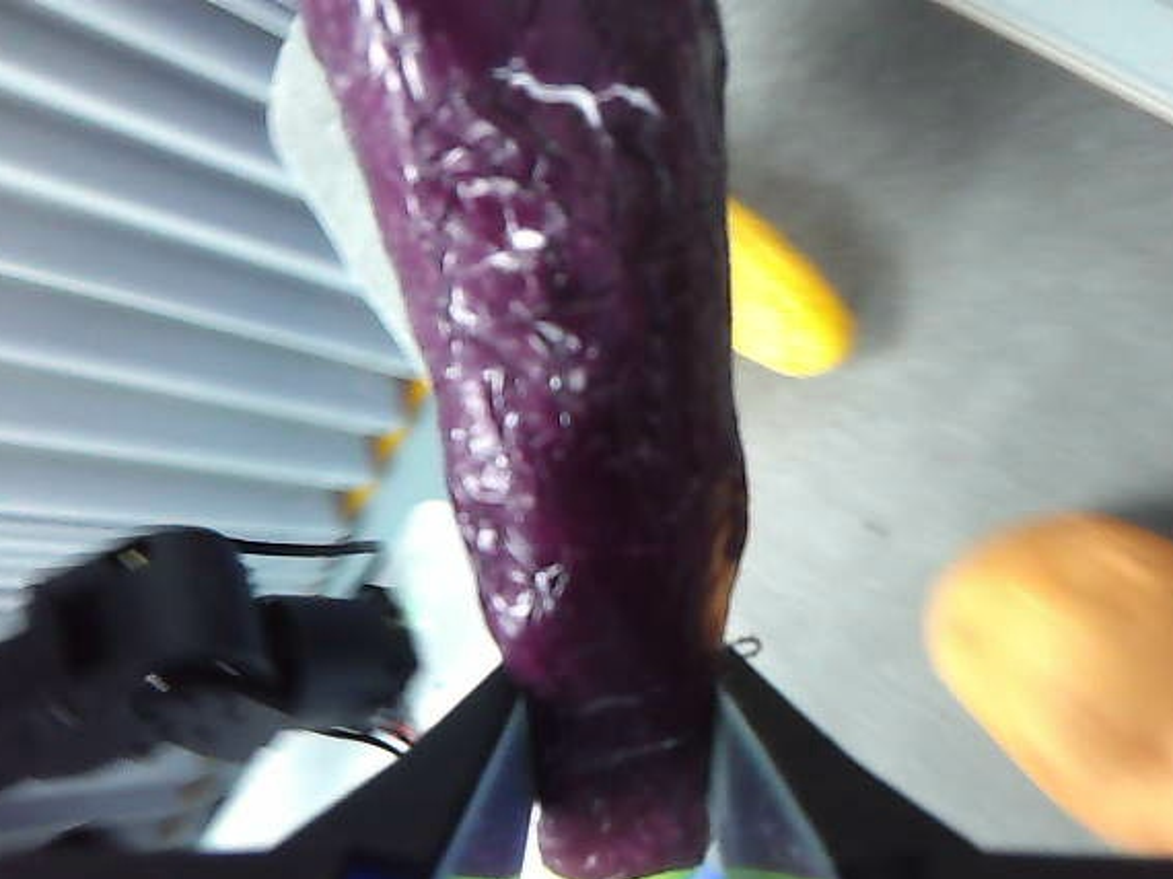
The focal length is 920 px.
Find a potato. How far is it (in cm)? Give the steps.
Location: (1106, 680)
Edge pixels: (1095, 513), (1095, 836)
Apparent size = 836 - 513 = 323 px
Physical size: about 7.0 cm
Depth = focal length * physical size / apparent size = 920 * 7.0 / 323 = 19.9 cm
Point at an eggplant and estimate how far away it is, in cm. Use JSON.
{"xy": [573, 348], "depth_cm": 8.6}
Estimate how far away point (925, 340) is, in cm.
28.2
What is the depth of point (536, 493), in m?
0.094
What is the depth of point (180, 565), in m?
0.365
